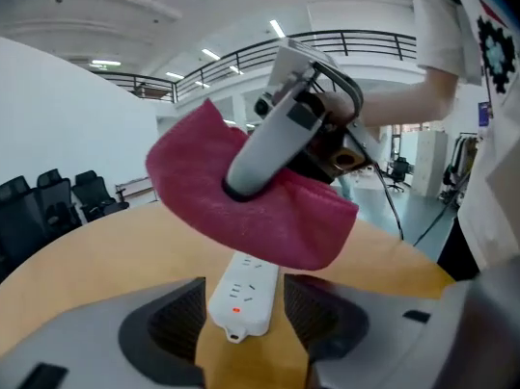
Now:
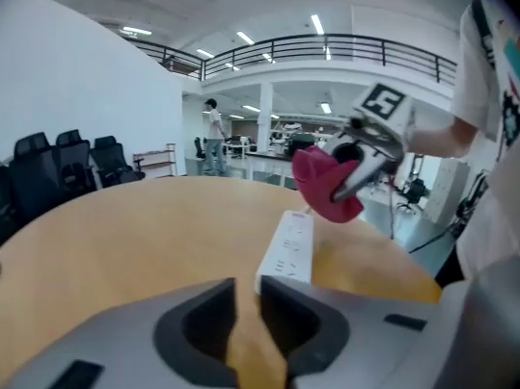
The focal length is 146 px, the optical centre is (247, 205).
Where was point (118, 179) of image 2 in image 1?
[102, 213]
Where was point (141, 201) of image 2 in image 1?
[115, 234]
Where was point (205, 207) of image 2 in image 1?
[174, 231]
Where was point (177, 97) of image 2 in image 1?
[152, 122]
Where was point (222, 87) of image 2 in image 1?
[194, 105]
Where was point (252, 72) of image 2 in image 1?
[221, 87]
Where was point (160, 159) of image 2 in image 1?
[142, 186]
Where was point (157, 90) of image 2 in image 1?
[131, 117]
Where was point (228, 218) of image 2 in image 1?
[195, 238]
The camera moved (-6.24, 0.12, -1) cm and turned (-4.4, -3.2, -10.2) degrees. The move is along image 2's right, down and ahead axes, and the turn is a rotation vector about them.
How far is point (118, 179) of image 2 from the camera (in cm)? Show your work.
Same point in image 1: (102, 213)
Lens distortion: too large to triangulate
Depth by eye ~ 155.5 cm
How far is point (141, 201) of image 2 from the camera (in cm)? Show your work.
Same point in image 1: (115, 234)
Lens distortion: too large to triangulate
Depth by eye ~ 37.7 cm
